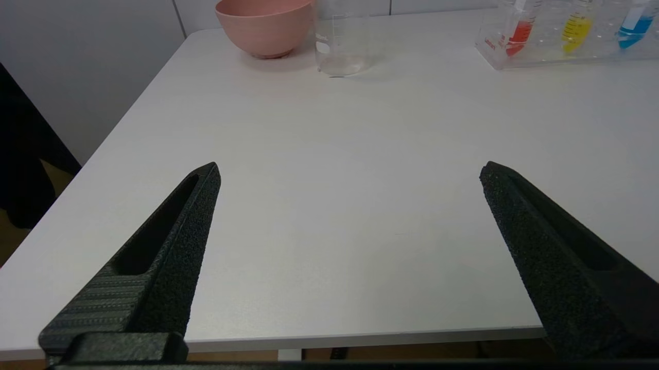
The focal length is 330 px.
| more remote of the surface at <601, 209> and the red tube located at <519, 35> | the red tube located at <519, 35> |
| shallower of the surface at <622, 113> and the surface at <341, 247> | the surface at <341, 247> |
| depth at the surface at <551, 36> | 438 mm |
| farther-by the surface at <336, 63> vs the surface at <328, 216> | 175 mm |
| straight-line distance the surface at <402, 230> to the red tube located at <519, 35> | 336 mm |
